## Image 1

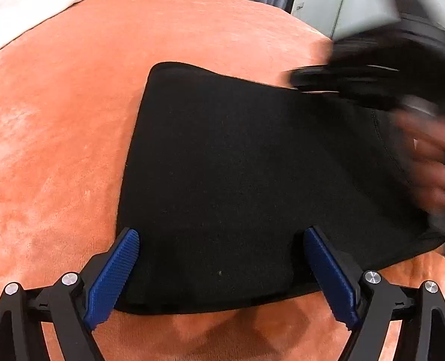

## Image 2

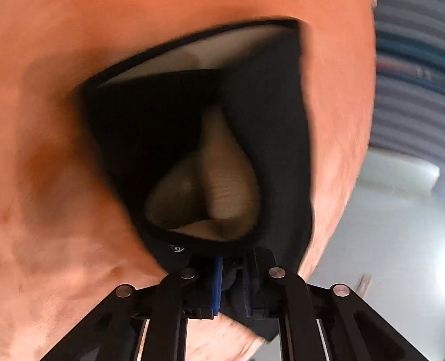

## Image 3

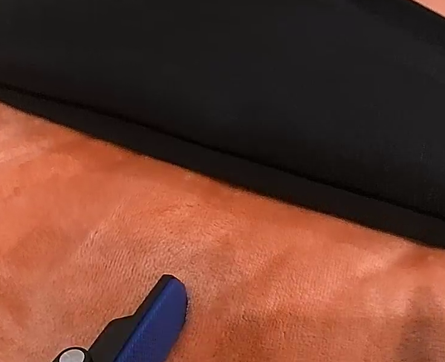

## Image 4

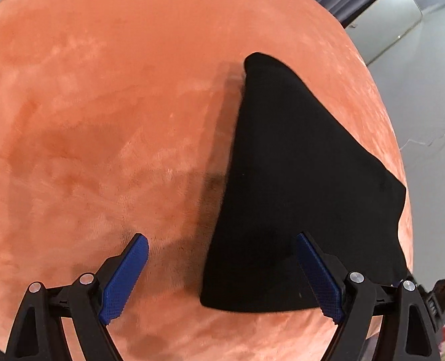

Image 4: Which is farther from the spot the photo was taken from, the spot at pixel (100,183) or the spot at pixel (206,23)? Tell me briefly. The spot at pixel (206,23) is more distant.
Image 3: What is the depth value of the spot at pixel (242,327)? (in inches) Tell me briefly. 5.2 inches from the camera.
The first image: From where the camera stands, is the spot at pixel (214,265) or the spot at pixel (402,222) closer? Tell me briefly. The spot at pixel (214,265) is nearer the lens.
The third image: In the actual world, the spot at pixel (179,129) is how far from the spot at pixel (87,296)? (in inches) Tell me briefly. About 3.3 inches apart.
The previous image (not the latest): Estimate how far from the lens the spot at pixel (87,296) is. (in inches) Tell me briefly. About 5.3 inches.
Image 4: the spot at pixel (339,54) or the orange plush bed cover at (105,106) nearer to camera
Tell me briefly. The closer one is the orange plush bed cover at (105,106).
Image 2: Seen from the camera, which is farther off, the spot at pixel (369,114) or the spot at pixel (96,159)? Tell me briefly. The spot at pixel (369,114) sits farther back.
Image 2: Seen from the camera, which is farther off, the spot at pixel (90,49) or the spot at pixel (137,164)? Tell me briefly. The spot at pixel (137,164) is the farther one.
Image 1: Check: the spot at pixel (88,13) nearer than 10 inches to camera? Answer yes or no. no
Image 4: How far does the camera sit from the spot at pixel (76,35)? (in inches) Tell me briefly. Its depth is about 5.2 inches.
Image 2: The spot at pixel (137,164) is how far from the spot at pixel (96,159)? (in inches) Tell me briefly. I get 0.9 inches.
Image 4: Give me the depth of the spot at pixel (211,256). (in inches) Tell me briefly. 5.3 inches.
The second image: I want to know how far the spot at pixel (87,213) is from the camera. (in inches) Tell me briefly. Its depth is about 3.5 inches.
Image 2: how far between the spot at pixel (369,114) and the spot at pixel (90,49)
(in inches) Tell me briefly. Approximately 51.1 inches.
